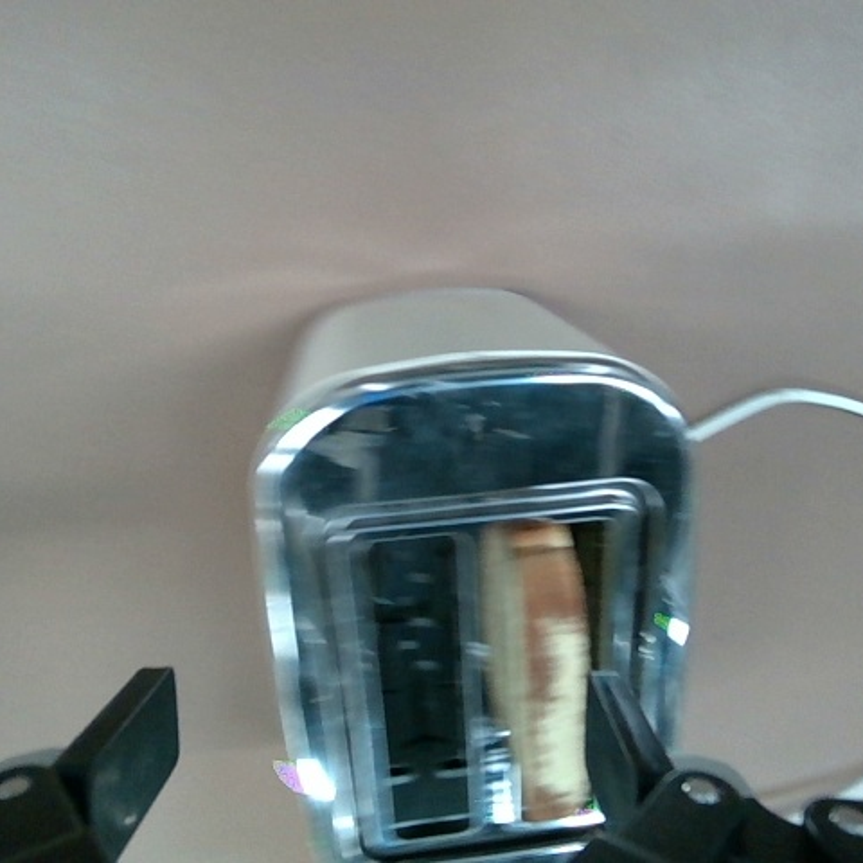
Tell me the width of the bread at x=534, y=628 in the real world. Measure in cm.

Approx. 3.6 centimetres

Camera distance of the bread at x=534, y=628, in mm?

Approx. 238 millimetres

